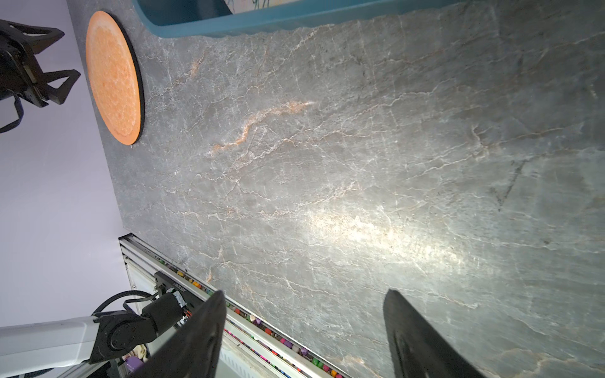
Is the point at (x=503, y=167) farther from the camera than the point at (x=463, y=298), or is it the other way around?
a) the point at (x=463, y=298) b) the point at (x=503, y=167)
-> a
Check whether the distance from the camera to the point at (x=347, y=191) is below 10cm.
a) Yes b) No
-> b
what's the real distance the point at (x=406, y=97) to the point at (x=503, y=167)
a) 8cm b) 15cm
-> a
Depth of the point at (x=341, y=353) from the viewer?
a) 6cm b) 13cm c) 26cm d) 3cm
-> c
